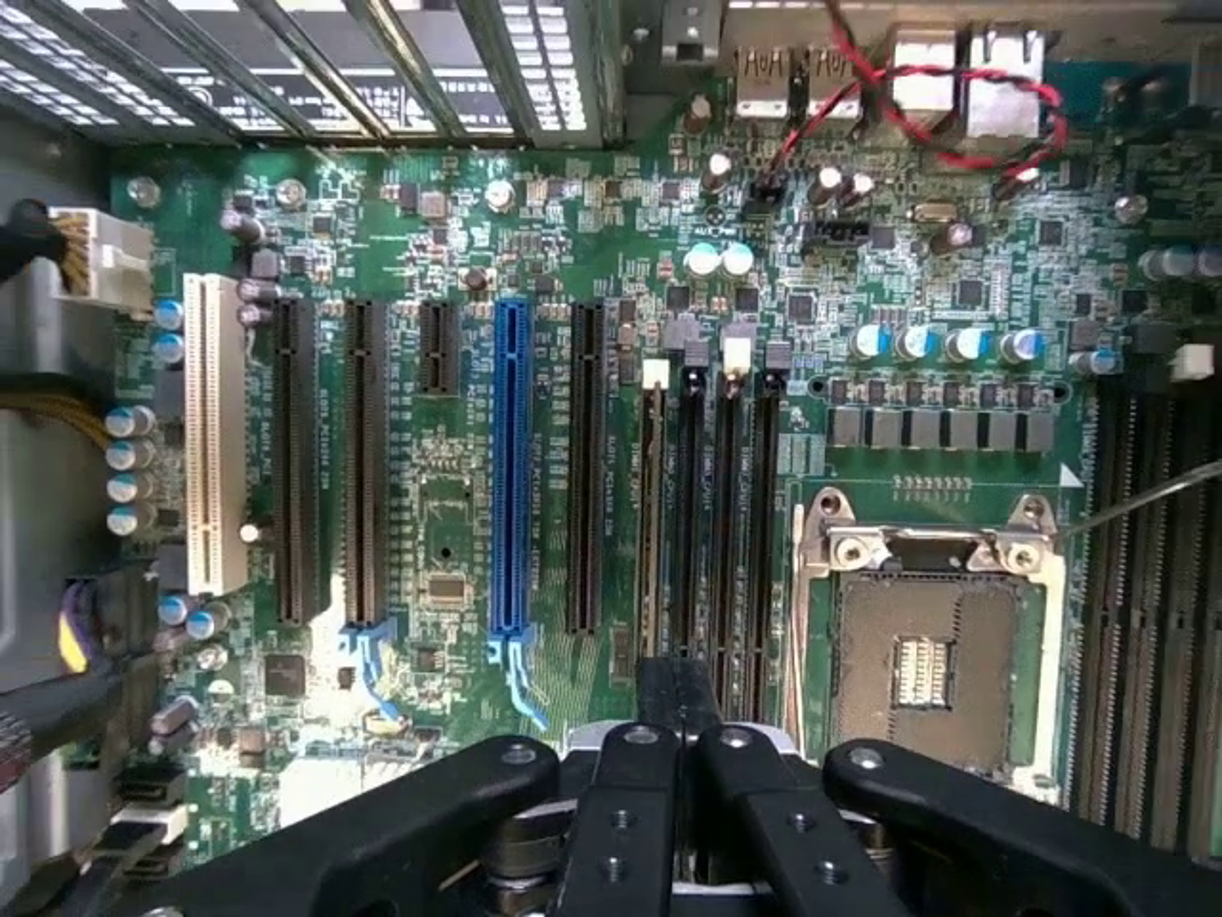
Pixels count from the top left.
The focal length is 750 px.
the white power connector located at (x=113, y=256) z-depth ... 19cm
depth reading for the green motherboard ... 21cm
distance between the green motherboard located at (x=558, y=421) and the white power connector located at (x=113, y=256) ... 12cm
